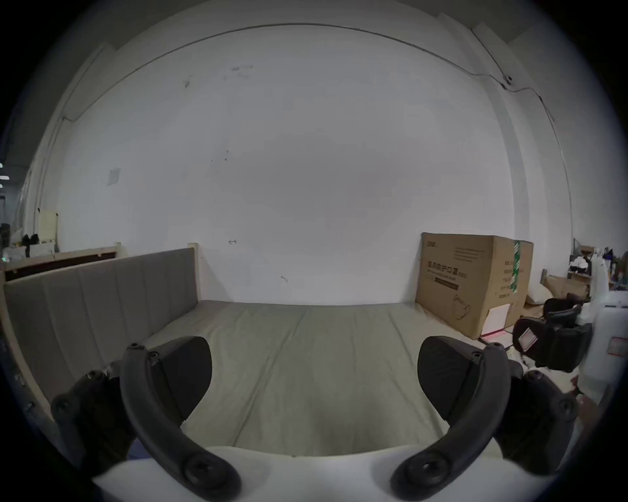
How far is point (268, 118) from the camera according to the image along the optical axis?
1.02 metres

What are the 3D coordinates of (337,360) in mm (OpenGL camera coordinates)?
(83, -390, -588)

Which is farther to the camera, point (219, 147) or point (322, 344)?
point (219, 147)

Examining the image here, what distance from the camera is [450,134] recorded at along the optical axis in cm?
108.0

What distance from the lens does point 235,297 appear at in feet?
3.69

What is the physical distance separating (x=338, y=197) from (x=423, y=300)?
0.90 metres

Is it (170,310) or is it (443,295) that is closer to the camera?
(170,310)

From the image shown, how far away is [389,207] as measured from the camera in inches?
44.57

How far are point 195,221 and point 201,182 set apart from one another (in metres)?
0.26

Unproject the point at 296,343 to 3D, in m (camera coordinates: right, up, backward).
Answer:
(-0.074, -0.373, -0.700)

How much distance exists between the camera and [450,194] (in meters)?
1.14

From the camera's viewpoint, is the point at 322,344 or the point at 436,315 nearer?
the point at 322,344

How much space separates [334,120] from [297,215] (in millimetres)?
712

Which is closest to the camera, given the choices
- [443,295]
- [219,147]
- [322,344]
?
[322,344]

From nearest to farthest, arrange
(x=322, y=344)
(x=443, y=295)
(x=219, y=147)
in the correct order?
(x=322, y=344), (x=443, y=295), (x=219, y=147)

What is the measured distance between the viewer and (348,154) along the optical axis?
1079mm

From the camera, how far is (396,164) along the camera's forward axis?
109.9cm

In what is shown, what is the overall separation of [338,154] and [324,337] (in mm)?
1051

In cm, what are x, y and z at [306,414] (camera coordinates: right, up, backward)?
(-1.9, -40.9, -34.8)

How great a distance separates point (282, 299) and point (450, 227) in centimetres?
134.0

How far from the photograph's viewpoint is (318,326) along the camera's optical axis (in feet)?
2.82

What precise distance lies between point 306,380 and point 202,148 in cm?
143.6

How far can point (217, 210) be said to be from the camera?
106.2 cm
